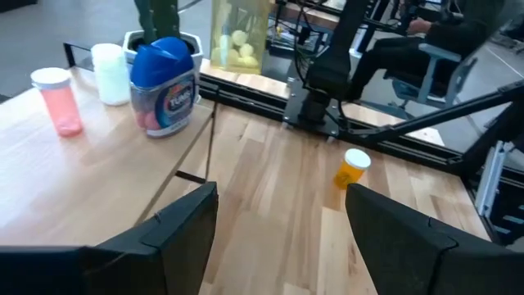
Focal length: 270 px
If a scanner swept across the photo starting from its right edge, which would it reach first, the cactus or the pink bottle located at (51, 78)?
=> the cactus
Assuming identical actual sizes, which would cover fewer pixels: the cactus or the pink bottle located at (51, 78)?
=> the cactus
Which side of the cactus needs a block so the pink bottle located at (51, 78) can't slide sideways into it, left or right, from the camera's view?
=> left
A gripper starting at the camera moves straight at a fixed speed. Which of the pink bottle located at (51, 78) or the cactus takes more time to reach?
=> the cactus
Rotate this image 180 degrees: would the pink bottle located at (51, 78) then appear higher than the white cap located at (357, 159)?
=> no
